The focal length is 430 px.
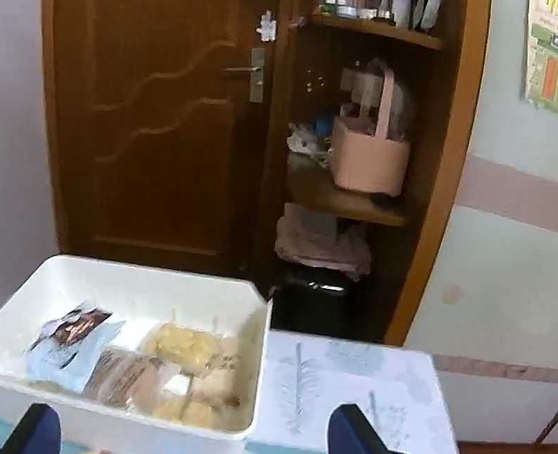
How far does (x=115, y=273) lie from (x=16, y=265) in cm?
109.8

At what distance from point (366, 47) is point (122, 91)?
34.00 inches

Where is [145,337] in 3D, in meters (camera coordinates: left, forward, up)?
(0.178, 0.539, -0.147)

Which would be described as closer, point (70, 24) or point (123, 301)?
point (123, 301)

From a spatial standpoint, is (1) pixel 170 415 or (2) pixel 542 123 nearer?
(1) pixel 170 415

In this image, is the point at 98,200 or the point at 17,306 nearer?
the point at 17,306

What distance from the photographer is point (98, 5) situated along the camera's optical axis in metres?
1.29

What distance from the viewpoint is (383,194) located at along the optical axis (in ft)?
3.50

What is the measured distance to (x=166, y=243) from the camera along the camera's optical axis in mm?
1686

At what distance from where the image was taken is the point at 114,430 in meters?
0.34

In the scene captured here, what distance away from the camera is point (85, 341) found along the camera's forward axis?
43.7cm

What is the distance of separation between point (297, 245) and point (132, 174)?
725 mm

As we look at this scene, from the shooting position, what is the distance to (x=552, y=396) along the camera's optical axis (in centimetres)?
114.1

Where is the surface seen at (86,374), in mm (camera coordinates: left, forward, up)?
(199, 395, -153)

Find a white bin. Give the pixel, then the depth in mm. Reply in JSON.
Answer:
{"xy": [81, 415], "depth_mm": 335}

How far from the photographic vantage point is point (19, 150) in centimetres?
130.1

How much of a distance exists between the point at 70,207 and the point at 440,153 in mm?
1428

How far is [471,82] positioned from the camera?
76.6 cm
